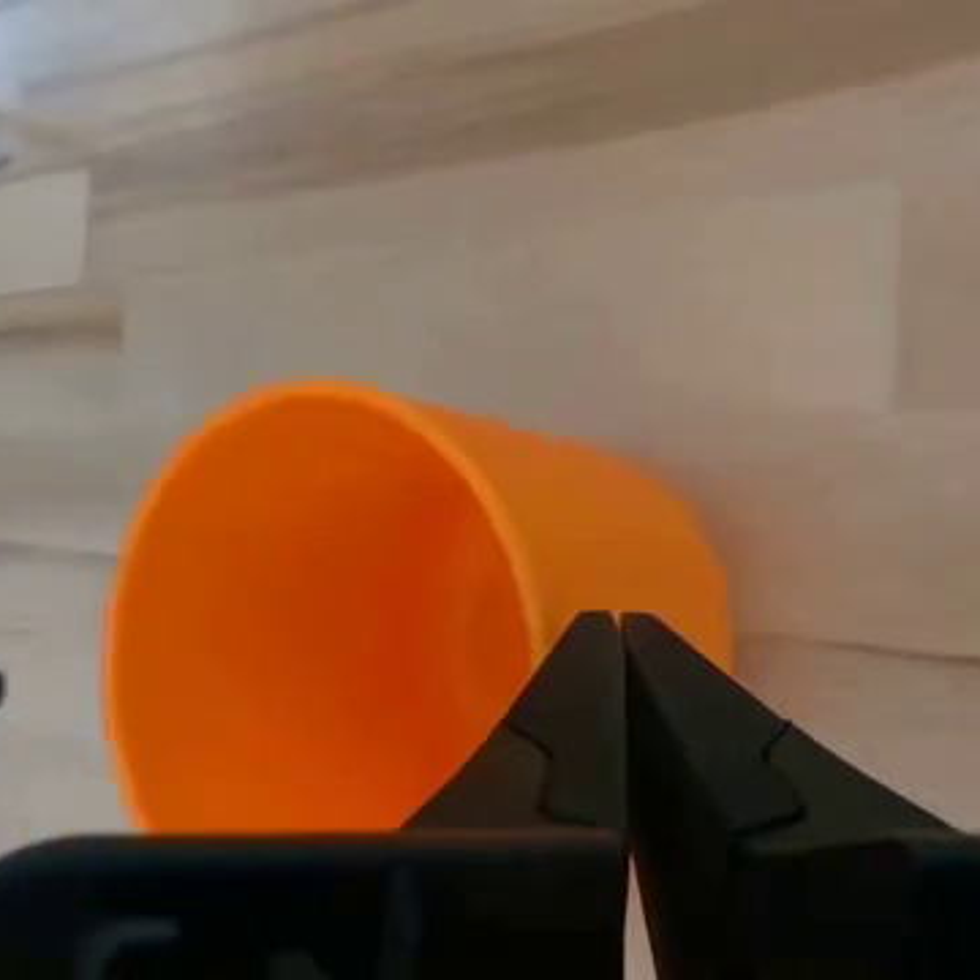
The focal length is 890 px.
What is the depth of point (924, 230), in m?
0.17
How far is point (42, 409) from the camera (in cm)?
31.9
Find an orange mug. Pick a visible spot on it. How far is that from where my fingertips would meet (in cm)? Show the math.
Where the fingertips would meet: pixel (632, 648), depth ≈ 10.9 cm
Orange mug: pixel (379, 540), depth ≈ 19.8 cm
Forward = object depth - fingertip depth = 19.8 - 10.9 = 8.9 cm
Right of the fingertips ≈ -4.8 cm
Down from the fingertips ≈ -0.9 cm
Total distance = sqrt(forward^2 + right^2 + down^2) = sqrt(8.9^2 + (-4.8)^2 + (-0.9)^2) = 10.2 cm
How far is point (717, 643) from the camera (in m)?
0.18
